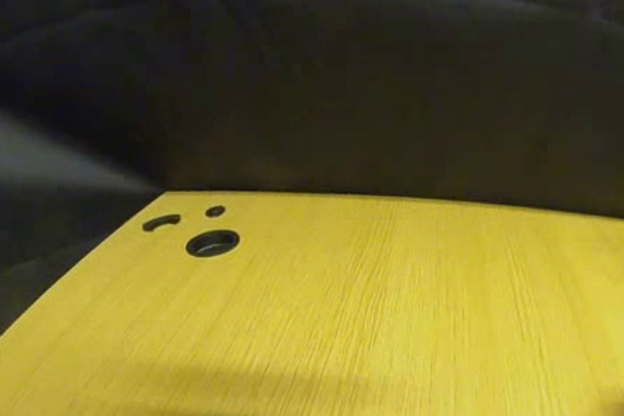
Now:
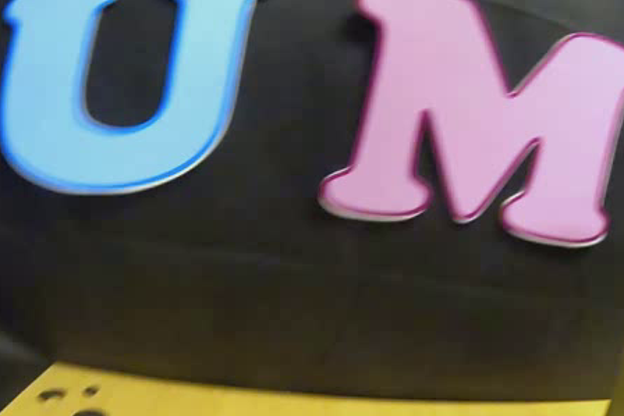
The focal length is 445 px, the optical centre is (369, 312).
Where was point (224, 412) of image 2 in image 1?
[410, 225]
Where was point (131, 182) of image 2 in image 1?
out of view
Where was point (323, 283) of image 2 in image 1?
[561, 41]
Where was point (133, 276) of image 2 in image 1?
[283, 35]
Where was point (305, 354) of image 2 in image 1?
[525, 144]
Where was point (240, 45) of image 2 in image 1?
out of view
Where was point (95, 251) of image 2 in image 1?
[226, 8]
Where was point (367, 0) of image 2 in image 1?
out of view
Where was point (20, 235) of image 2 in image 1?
[115, 13]
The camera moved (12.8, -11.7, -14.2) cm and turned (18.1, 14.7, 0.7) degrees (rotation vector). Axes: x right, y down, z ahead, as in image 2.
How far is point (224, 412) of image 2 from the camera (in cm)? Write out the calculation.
In image 1: (410, 225)
Lens distortion: too large to triangulate
Depth ≈ 58.8 cm
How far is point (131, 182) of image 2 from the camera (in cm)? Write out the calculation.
In image 1: out of view, so can't triangulate
Depth ≈ 42.2 cm
